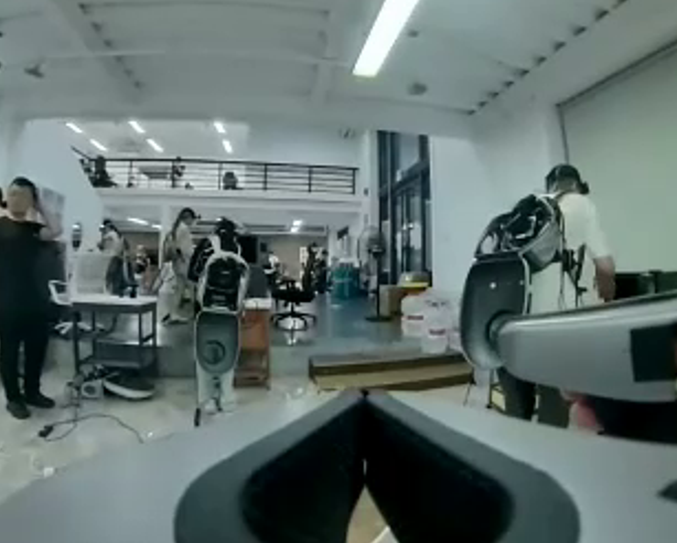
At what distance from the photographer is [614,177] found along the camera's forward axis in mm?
2070

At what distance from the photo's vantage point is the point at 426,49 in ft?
7.470

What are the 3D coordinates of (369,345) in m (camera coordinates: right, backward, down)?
(0.321, -3.476, 0.785)

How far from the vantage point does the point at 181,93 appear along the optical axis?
2.873 meters

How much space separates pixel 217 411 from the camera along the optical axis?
2.350 m

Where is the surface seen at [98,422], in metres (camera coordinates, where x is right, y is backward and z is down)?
(-1.629, -1.933, 1.068)

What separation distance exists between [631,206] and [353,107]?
2.736 meters

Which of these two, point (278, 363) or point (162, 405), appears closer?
point (162, 405)

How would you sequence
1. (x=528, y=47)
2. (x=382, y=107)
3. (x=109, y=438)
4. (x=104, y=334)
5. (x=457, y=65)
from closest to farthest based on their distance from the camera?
(x=109, y=438), (x=528, y=47), (x=457, y=65), (x=104, y=334), (x=382, y=107)

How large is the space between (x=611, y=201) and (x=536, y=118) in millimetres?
1007

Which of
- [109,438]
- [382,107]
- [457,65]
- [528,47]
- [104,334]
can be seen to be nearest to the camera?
[109,438]

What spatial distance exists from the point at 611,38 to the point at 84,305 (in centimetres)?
471.7

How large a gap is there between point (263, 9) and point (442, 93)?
2000 mm

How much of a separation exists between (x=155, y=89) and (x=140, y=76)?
0.838 feet

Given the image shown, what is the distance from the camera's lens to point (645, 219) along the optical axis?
1.874m

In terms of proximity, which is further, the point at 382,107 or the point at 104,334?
the point at 382,107

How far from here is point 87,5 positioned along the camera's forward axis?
153.3 centimetres

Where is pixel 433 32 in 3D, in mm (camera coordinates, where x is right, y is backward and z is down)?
(709, -2037, -1788)

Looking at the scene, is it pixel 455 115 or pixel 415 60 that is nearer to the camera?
pixel 415 60

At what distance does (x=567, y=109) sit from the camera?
235.1 cm

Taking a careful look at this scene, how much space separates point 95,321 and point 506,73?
4.615 m

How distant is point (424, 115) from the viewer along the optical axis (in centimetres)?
334.9

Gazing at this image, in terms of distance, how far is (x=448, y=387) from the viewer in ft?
9.271
